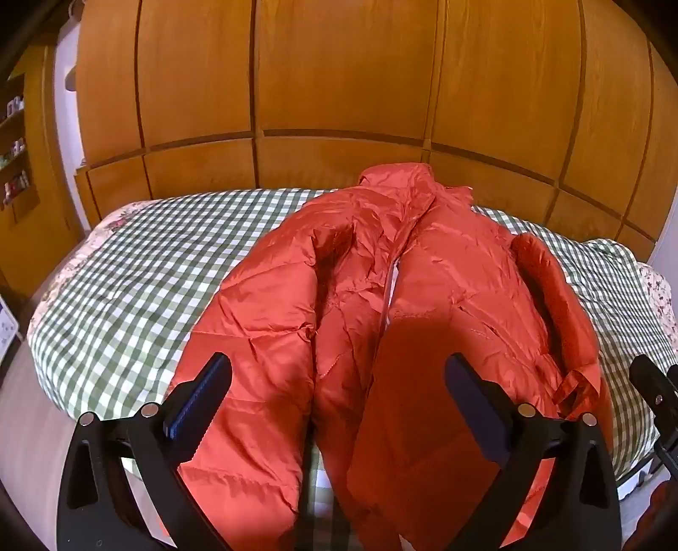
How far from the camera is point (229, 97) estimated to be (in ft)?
1.54

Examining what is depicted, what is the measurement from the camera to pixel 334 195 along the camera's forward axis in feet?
1.50

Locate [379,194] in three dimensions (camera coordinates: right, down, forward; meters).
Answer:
(0.075, -0.165, 0.462)

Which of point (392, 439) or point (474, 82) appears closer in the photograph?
point (392, 439)

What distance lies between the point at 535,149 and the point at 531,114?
0.307ft

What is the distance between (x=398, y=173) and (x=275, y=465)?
512 mm

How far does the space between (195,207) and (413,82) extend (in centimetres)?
57.6

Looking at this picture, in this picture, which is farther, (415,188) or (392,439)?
(415,188)

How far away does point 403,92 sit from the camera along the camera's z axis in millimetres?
425

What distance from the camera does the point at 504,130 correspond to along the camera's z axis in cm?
43.6

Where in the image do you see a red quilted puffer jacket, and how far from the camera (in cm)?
(373, 296), 28.8 cm

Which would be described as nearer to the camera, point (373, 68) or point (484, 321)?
point (484, 321)

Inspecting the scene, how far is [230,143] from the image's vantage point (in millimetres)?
556

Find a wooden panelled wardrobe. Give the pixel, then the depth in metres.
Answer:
(339, 85), 0.433 metres

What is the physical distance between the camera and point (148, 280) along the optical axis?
1.146 ft

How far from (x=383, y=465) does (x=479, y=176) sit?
25.31 inches

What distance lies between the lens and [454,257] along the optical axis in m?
0.24

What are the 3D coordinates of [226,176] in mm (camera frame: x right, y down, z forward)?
(-312, -295, 626)

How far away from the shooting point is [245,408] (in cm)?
19.0
